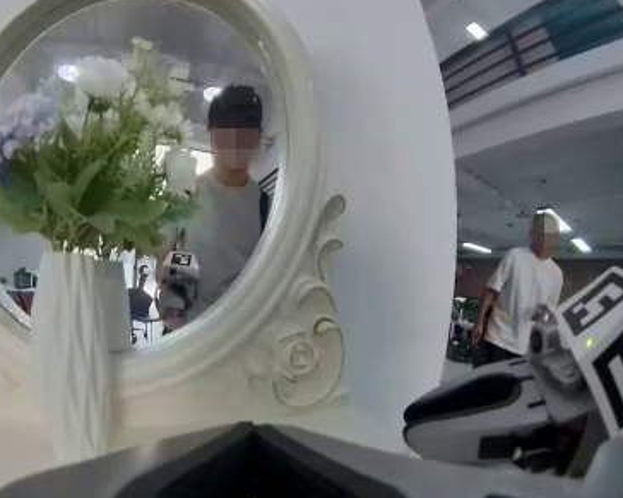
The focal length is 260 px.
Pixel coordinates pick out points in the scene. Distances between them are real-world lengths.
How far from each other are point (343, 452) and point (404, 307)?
44.3 cm

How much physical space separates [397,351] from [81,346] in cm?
49.0

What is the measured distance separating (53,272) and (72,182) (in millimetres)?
76

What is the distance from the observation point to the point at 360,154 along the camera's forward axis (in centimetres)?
44.0

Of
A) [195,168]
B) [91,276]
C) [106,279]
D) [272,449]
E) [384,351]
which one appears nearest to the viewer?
[272,449]

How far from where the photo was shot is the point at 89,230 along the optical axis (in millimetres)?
168

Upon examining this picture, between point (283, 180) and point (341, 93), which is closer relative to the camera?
point (283, 180)

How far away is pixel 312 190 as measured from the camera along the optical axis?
1.149ft

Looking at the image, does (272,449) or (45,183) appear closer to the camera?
(272,449)

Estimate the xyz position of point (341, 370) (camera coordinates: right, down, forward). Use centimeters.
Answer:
(5.0, 17.9, 36.2)

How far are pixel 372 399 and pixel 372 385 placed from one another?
2.9 centimetres

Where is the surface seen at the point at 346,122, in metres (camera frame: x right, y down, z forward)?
(0.063, -0.212, 0.430)

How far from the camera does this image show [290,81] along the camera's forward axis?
357 mm

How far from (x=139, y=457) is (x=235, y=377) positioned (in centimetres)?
26.1

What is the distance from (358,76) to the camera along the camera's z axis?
462 millimetres

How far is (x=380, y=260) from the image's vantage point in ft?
1.47

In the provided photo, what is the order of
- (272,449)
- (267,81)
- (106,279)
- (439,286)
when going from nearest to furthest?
(272,449), (106,279), (267,81), (439,286)

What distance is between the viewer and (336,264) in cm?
38.8

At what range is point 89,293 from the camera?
0.17m

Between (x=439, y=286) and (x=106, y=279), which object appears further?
(x=439, y=286)

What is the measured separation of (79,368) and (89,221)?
0.12m

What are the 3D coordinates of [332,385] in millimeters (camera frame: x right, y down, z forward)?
(38, 203, 356)

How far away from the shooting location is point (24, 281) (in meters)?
0.19
